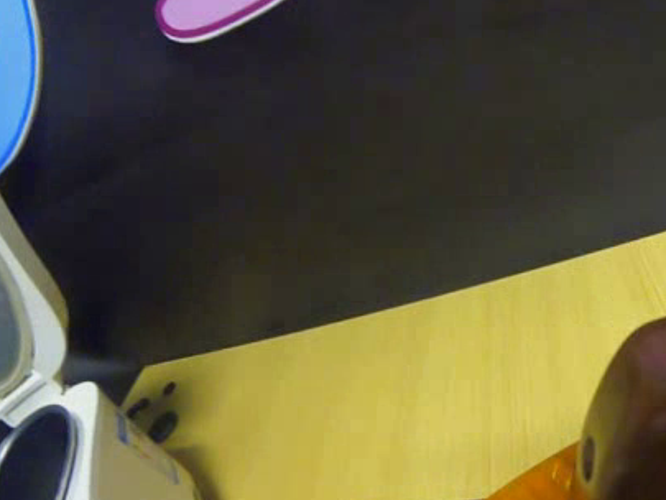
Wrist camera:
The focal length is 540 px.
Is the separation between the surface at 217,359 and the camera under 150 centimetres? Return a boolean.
True
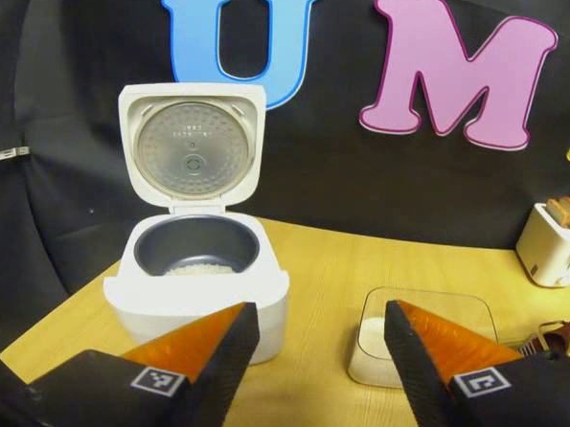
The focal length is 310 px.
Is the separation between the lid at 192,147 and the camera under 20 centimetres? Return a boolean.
False
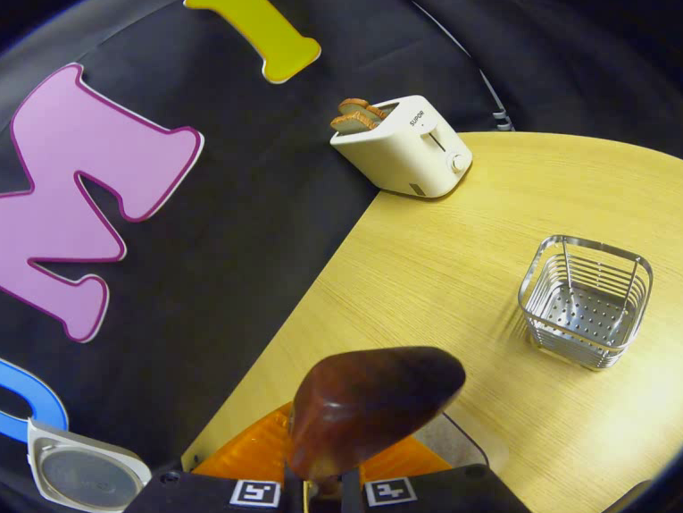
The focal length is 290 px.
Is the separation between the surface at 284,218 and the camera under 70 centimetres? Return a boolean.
True
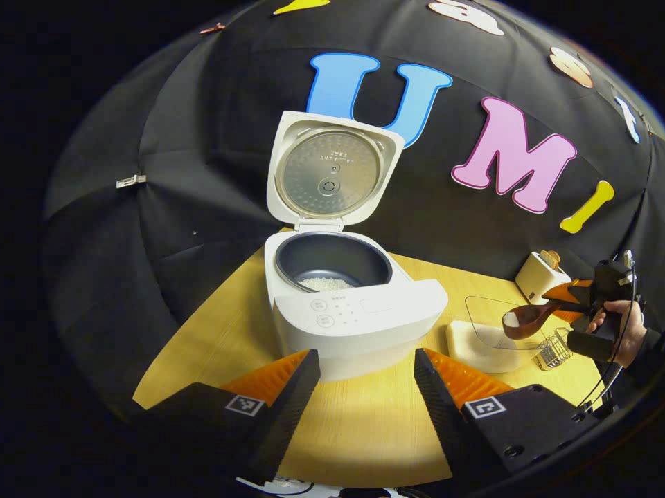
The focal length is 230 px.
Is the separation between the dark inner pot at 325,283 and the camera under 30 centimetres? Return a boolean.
False
